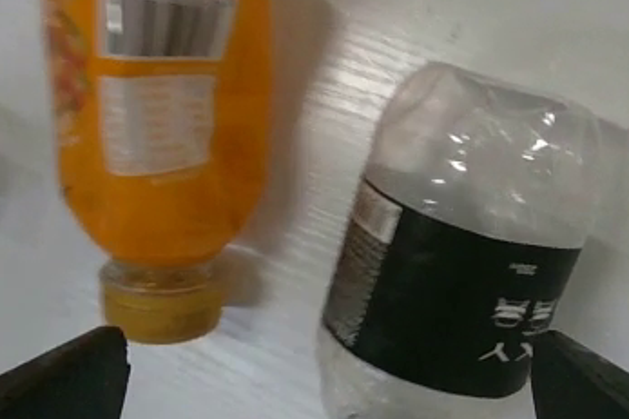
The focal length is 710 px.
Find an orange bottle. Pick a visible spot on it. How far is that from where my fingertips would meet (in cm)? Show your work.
Where the fingertips would meet: at (325, 345), depth ≈ 14.9 cm
Orange bottle: at (158, 46), depth ≈ 18.5 cm
Ahead = object depth - fingertip depth = 18.5 - 14.9 = 3.6 cm
Right of the fingertips ≈ -4.5 cm
Down from the fingertips ≈ -7.3 cm
Total distance = sqrt(ahead^2 + right^2 + down^2) = sqrt(3.6^2 + (-4.5)^2 + (-7.3)^2) = 9.3 cm
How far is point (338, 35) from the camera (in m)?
0.234
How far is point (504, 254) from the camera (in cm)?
17.2
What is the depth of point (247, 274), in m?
0.254
